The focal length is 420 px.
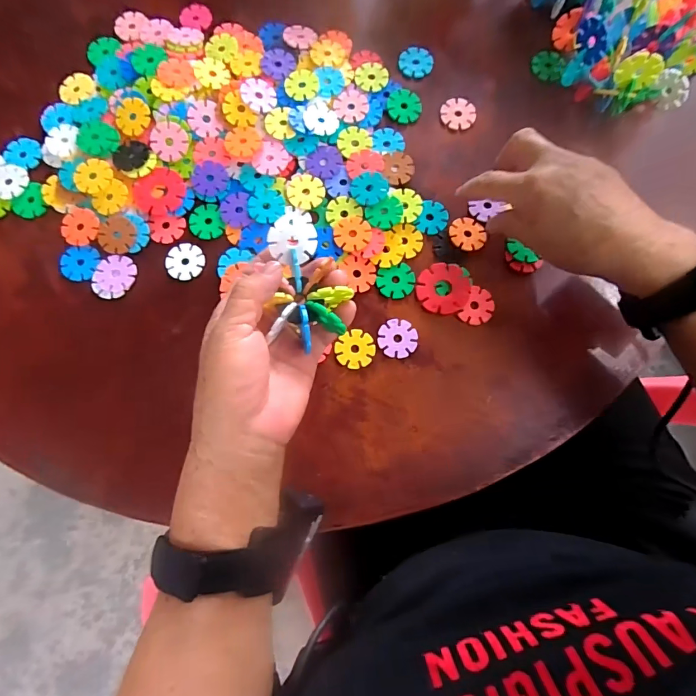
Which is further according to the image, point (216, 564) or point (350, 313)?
point (350, 313)

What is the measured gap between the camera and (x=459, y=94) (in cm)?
38.6

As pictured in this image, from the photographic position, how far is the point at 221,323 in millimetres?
235

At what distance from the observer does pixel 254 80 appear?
1.218ft

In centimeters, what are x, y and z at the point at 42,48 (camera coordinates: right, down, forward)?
(-27.8, -27.3, 38.3)

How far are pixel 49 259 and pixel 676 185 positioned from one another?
0.561 metres

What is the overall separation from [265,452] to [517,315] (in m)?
0.231

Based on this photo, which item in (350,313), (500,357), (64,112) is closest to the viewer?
(350,313)

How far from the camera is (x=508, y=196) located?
0.296 meters

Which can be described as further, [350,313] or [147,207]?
[147,207]

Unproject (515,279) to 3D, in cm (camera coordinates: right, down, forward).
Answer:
(14.1, -5.8, 35.4)

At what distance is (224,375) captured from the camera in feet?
0.739

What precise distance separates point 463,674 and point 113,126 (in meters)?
0.461

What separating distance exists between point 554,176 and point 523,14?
26.8 centimetres

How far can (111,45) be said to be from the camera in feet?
1.281

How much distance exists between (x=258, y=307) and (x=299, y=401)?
0.061 meters

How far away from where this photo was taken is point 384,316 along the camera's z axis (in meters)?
0.347

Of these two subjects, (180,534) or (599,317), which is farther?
(599,317)

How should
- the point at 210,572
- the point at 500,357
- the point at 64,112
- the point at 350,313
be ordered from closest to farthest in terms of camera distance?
the point at 210,572
the point at 350,313
the point at 500,357
the point at 64,112

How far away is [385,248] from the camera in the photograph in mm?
353

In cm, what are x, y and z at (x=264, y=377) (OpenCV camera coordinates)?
(-4.8, 1.7, 24.0)

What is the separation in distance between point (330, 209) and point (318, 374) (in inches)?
5.63

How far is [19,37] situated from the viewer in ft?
1.257
